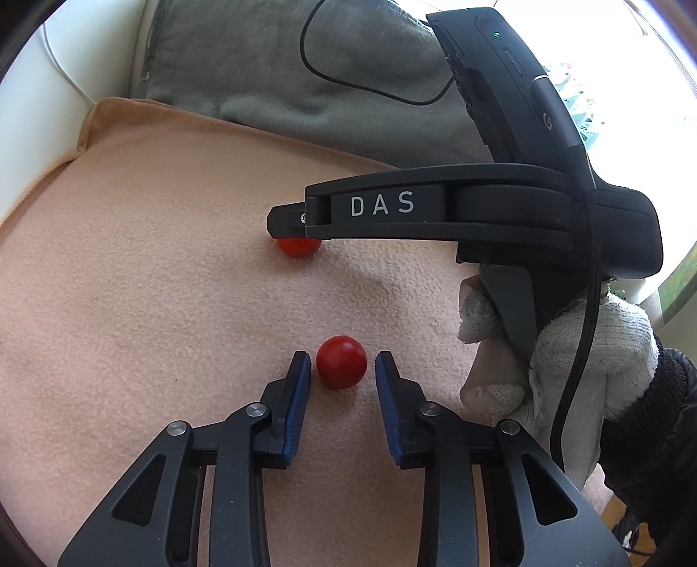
<question>The smaller tomato at (x=341, y=361) is how far from the camera? Report lengths in centimeters.</question>
<answer>11.4</answer>
<question>distance camera the larger tomato at (x=299, y=247)
Report lengths in centimeters.</question>
<answer>15.7</answer>
<question>How far is the smaller tomato at (x=341, y=361) away from the larger tomato at (x=299, y=247)? Report lengths in centimeters.</question>
<answer>7.5</answer>
<question>depth of the peach blanket at (x=131, y=271)
Report lengths in centimeters.</question>
<answer>11.2</answer>
<question>Can you tell if the surface at (x=403, y=363) is more than 7.8 cm away from the camera?</question>
<answer>yes</answer>
<question>I need to know which is nearer the camera, the surface at (x=418, y=85) or the surface at (x=171, y=214).</question>
<answer>surface at (x=171, y=214)</answer>
